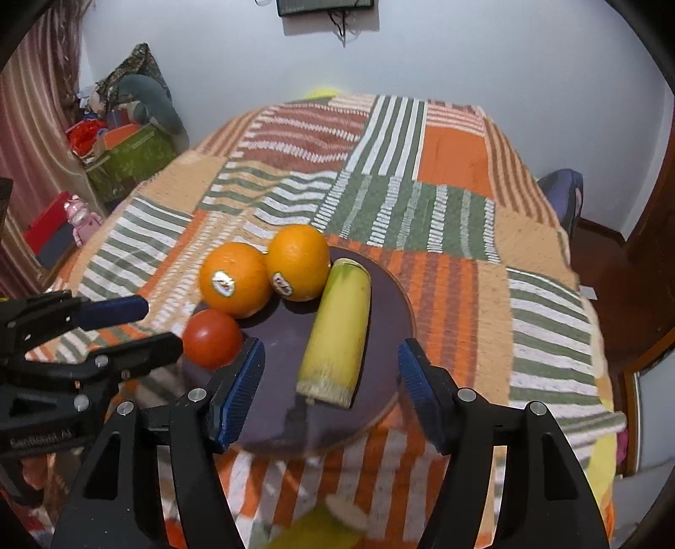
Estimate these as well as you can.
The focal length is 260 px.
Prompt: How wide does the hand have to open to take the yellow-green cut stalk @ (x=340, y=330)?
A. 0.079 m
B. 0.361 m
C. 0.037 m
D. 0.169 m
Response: C.

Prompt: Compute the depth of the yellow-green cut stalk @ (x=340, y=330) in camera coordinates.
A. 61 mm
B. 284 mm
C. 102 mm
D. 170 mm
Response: D.

